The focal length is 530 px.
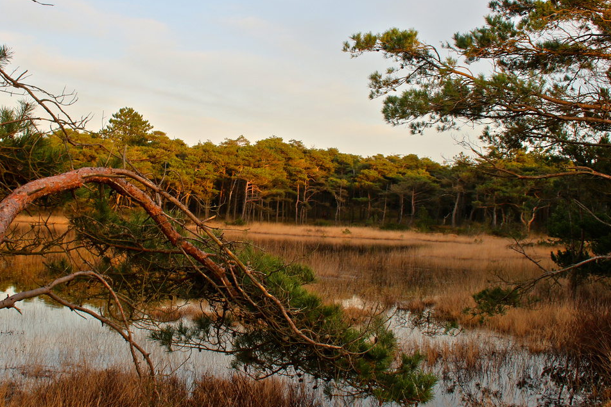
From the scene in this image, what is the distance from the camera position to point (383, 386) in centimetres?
481

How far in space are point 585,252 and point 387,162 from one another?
46480mm

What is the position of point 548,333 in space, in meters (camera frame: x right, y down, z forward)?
(4.54, 2.43, 10.45)

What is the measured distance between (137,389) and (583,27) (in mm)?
6907

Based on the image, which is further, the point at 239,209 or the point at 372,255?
the point at 239,209

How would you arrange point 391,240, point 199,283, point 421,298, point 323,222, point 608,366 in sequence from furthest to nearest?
point 323,222
point 391,240
point 421,298
point 608,366
point 199,283

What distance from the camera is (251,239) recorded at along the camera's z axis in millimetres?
29690

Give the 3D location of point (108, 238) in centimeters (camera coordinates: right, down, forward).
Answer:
(-157, 27, 410)

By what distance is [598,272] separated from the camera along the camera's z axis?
1109 cm

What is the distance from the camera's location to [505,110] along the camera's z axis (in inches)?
282

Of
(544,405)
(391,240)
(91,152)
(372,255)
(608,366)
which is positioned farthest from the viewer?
(391,240)

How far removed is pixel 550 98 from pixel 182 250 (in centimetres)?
518

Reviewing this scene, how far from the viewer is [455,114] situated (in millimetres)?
7330

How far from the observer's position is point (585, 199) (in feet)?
48.2

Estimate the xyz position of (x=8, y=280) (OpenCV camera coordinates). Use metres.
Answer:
(-7.78, 2.01, 13.42)

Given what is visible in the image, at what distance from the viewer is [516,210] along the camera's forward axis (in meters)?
48.2

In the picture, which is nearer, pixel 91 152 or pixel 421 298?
pixel 91 152

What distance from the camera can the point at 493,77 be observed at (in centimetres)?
664

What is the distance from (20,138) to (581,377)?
27.2ft

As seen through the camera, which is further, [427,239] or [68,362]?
[427,239]

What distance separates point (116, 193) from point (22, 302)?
1026cm

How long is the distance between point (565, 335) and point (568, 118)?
5.03 m

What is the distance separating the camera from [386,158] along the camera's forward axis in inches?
2380
